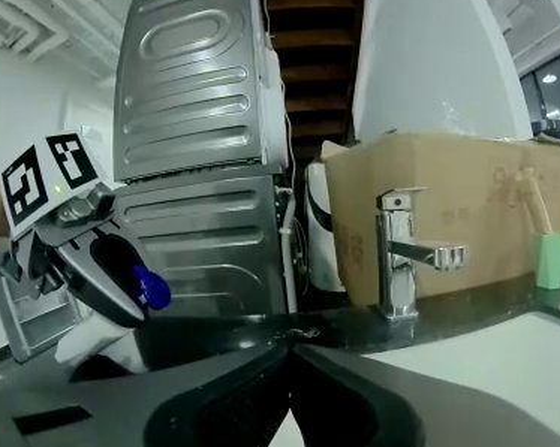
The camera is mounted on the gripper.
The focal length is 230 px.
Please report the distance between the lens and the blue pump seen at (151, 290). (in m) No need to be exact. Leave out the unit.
0.20
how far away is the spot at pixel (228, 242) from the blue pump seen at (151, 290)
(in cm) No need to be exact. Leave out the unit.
40
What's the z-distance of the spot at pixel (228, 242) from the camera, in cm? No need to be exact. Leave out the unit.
60
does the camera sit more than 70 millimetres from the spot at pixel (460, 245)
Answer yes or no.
yes
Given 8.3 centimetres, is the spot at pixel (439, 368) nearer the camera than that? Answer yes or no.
no
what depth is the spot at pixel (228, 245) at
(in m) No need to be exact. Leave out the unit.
0.60
